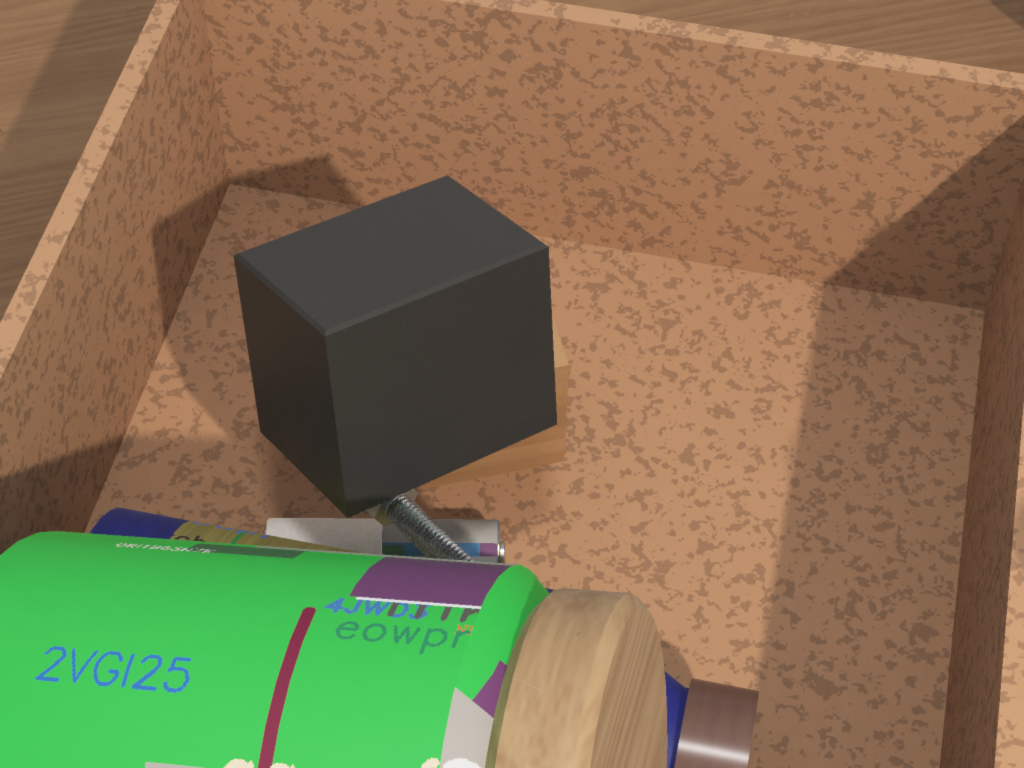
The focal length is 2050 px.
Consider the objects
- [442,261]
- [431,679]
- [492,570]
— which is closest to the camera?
[431,679]

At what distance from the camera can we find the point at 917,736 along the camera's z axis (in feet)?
1.389

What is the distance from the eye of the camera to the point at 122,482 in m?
0.461

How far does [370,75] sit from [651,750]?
0.204 m

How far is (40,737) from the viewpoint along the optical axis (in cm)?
29.8

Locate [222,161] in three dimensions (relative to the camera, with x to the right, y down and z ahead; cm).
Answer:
(-7.2, -5.5, 50.9)

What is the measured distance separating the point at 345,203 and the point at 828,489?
0.468 feet

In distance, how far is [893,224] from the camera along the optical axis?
18.84 inches

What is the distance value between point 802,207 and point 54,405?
17.9cm

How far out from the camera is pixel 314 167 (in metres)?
0.507

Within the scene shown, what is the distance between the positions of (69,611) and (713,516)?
0.607 feet

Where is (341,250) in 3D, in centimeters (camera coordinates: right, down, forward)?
(-3.2, -2.5, 38.1)

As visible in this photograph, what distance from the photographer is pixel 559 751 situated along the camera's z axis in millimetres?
284

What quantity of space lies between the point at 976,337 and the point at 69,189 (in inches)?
8.48

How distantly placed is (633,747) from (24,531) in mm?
156

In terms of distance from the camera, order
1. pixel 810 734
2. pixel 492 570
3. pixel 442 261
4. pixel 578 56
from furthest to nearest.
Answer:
pixel 578 56 > pixel 810 734 > pixel 442 261 > pixel 492 570

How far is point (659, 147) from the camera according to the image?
1.560 ft

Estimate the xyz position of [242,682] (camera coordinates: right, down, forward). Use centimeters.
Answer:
(-3.9, 4.3, 29.6)

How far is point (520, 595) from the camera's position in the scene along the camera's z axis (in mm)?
312

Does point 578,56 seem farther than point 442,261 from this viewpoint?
Yes

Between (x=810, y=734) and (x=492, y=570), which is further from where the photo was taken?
(x=810, y=734)

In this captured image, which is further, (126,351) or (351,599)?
(126,351)

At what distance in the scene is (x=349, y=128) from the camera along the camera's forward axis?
1.617 feet
